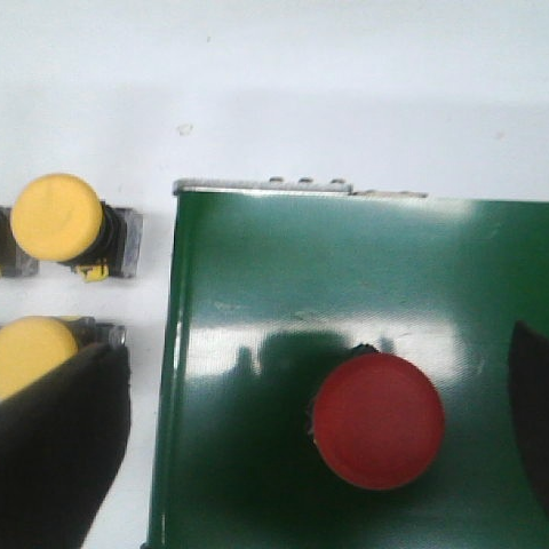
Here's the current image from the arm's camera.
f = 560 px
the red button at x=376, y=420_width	3 cm
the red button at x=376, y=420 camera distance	15 cm
